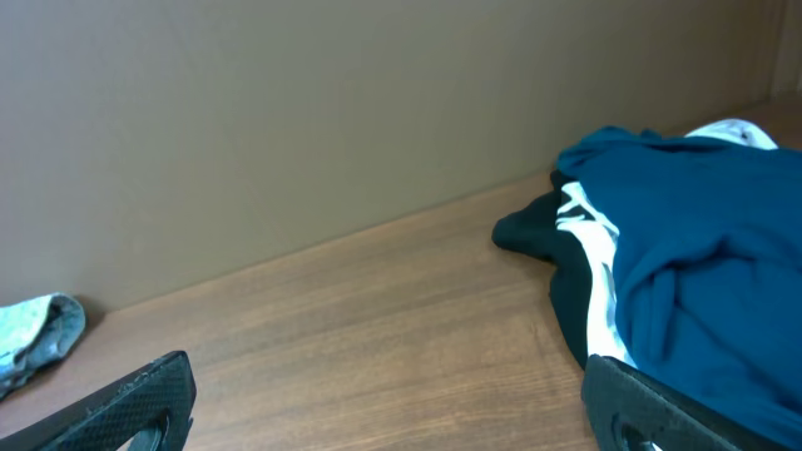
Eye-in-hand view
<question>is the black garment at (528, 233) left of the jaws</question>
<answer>No.</answer>
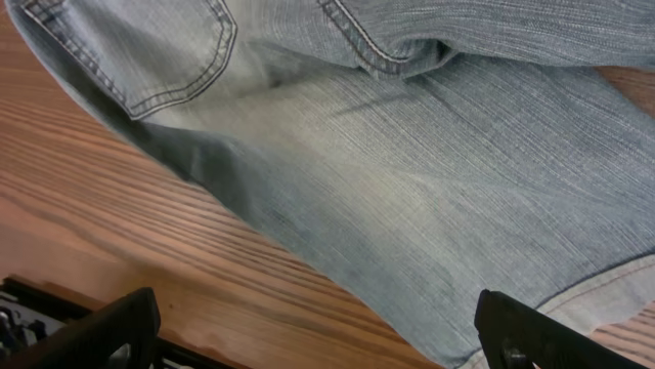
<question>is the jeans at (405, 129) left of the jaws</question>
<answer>No.</answer>
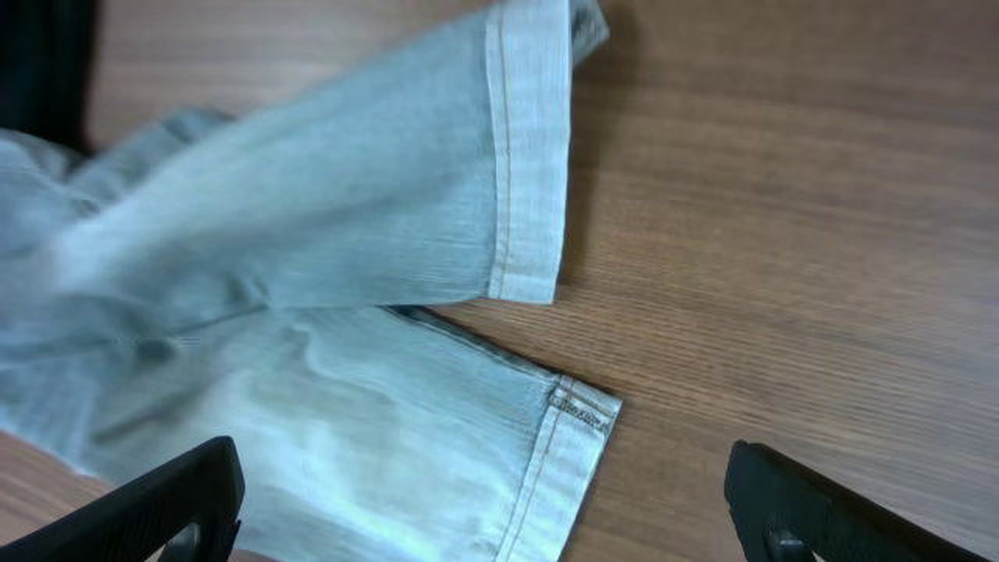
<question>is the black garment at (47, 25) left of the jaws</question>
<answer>Yes.</answer>
